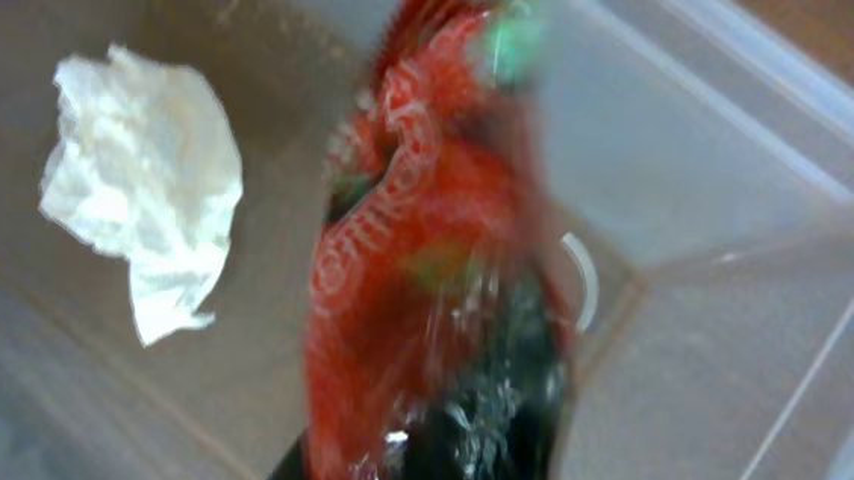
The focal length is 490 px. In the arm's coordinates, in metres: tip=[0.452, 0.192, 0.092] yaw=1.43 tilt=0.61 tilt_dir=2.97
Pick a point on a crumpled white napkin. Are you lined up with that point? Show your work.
Crumpled white napkin: pixel (144, 173)
Where the gripper would land, going straight down: (364, 399)
Offset right in the image ≈ -0.071 m
Offset up in the image ≈ 0.075 m
Image right, in the arm's axes = (cos(yaw), sin(yaw)) = (cos(1.43), sin(1.43)) = (0.140, 0.990)
Image up, in the arm's axes = (-sin(yaw), cos(yaw)) = (-0.990, 0.140)
Move = offset right × image right + offset up × image up = -0.071 × (0.140, 0.990) + 0.075 × (-0.990, 0.140) = (-0.084, -0.060) m
New position = tip + move = (0.452, 0.192) + (-0.084, -0.060) = (0.368, 0.132) m
Length of the move = √((-0.084)² + (-0.060)²) = 0.103 m
Lined up (within 0.02 m)? 0.103 ≥ 0.02, so no
